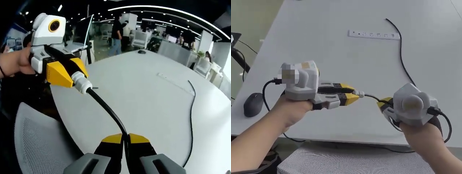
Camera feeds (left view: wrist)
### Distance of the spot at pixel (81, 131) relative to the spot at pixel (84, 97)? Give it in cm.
16.3 centimetres

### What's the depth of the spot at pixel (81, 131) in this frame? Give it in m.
0.238 metres

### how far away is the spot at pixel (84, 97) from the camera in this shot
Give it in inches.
14.3 inches

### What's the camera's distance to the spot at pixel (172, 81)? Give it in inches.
18.5 inches

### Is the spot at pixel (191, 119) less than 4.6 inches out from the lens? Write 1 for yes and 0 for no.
0

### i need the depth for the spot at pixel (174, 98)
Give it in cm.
35.2 centimetres

